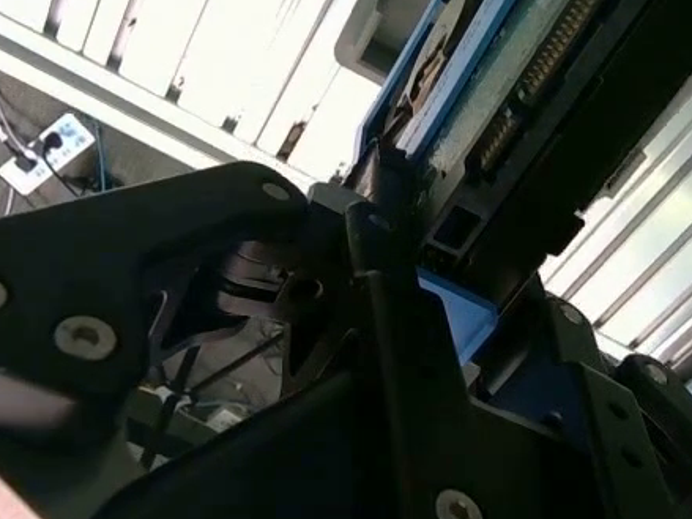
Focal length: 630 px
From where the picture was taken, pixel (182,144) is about 0.433 m away.
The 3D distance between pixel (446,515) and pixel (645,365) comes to 0.072 m.
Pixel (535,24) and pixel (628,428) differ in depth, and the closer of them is pixel (628,428).
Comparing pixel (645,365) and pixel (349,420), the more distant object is pixel (645,365).
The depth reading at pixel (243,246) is 0.107 m.
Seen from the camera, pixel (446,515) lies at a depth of 0.065 m.
